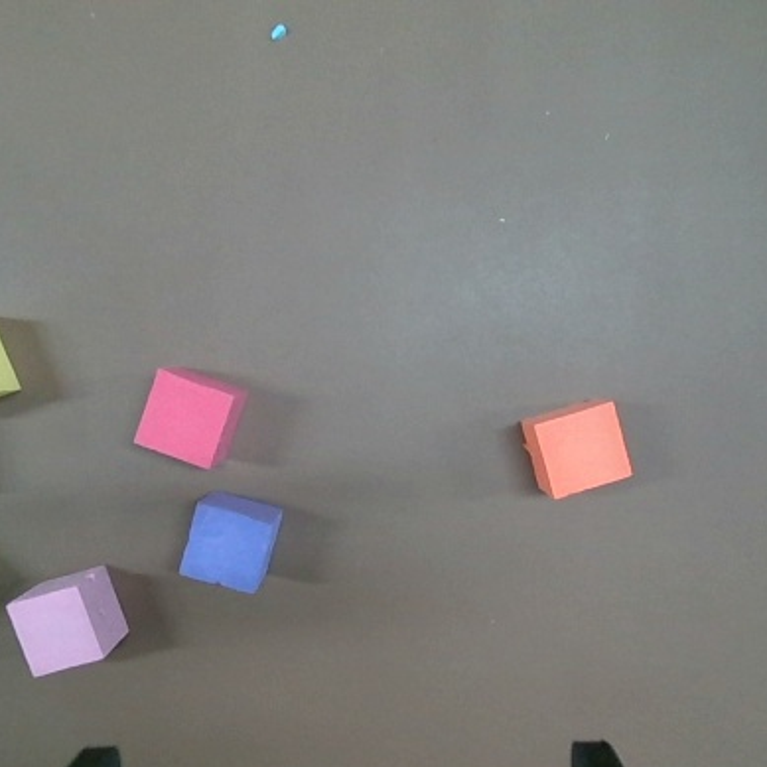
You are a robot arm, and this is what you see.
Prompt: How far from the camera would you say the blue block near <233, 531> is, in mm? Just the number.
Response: 579

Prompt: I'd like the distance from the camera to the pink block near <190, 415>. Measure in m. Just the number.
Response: 0.565

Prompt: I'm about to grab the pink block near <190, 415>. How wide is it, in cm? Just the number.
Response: 6.7

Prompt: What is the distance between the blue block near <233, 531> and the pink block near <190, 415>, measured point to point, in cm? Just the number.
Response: 9.3

